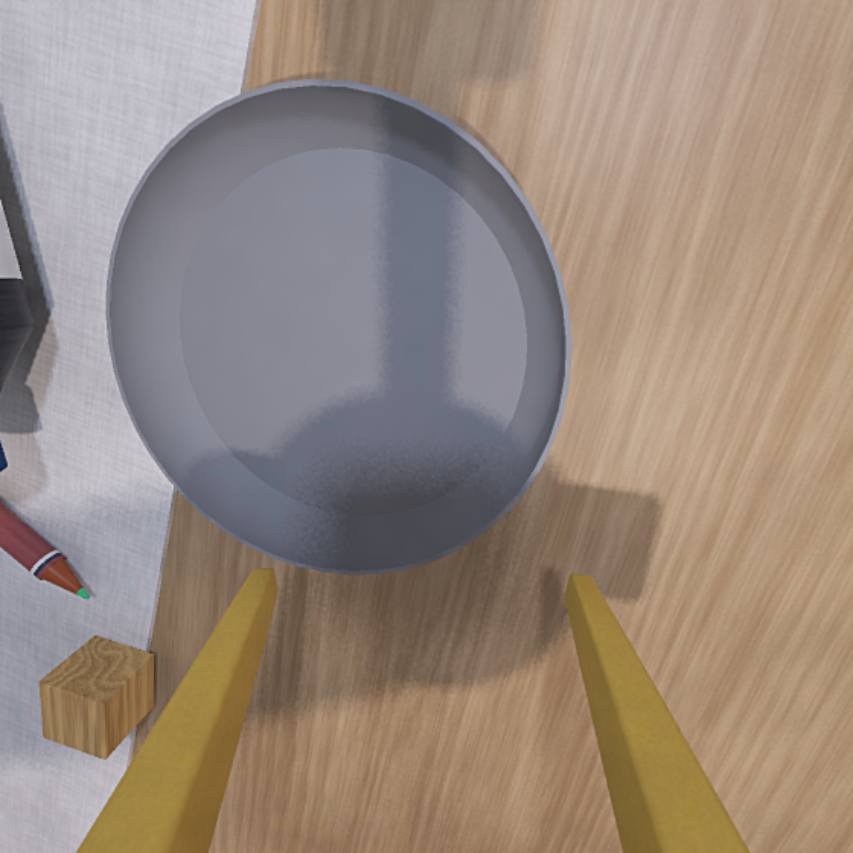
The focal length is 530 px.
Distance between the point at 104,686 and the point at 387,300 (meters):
0.172
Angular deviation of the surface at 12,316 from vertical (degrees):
19
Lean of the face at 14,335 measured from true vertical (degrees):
17
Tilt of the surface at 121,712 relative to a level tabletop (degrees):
90
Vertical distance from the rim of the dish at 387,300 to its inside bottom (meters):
0.017
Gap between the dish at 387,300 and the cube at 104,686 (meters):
0.087
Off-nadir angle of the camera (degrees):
21
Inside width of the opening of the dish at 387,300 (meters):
0.123
